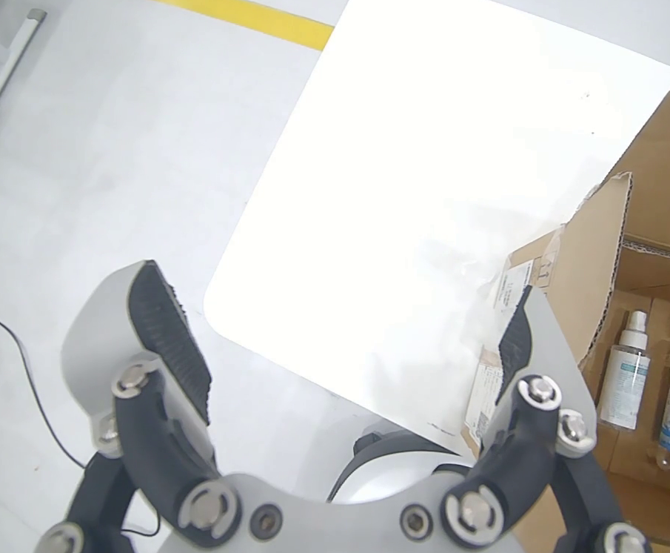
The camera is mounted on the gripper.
> the camera and point [421, 274] more than 0.18m apart?
Yes.
> the camera and point [510, 506] more than 0.038m apart?
Yes.
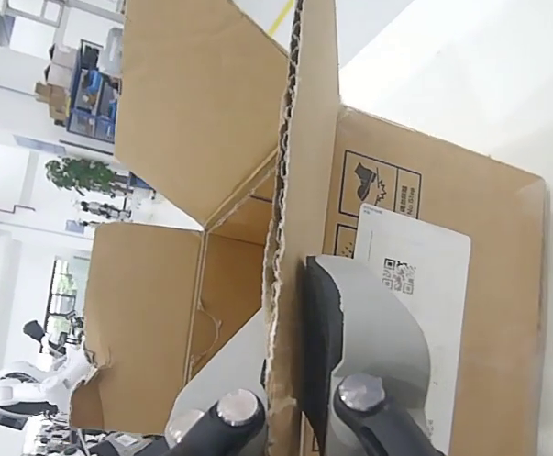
> the camera and point [98, 143] more than 10m apart?
No.
> the camera and point [529, 340] more than 0.12m apart?
Yes.
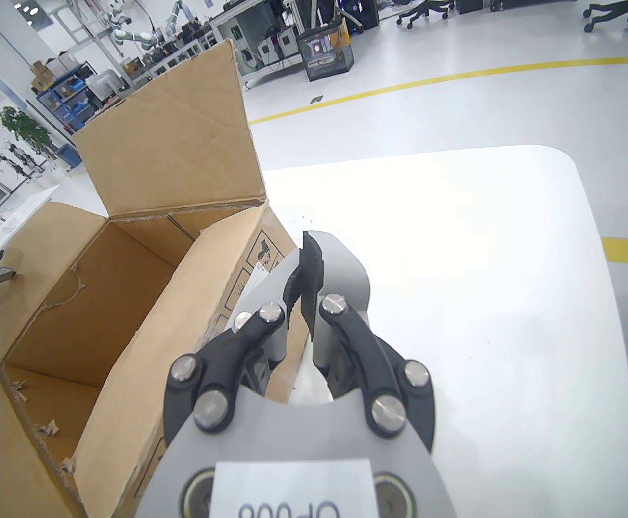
> the camera and point [101, 105] more than 2m apart?
Yes.
> the camera and point [524, 344] more than 0.5m apart?
No.
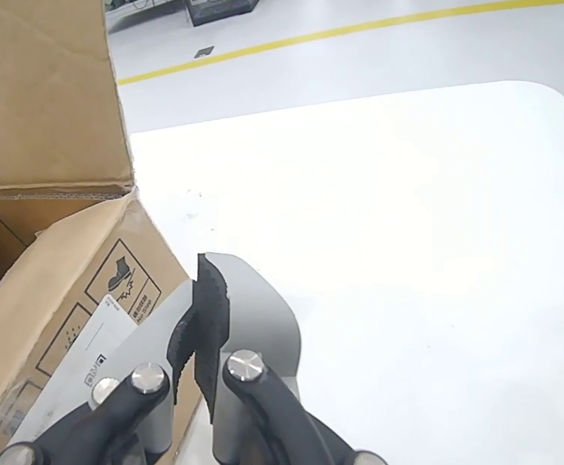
> the camera and point [182, 212] more than 0.2m apart?
Yes.
> the camera and point [456, 5] more than 0.88m apart?
Yes.
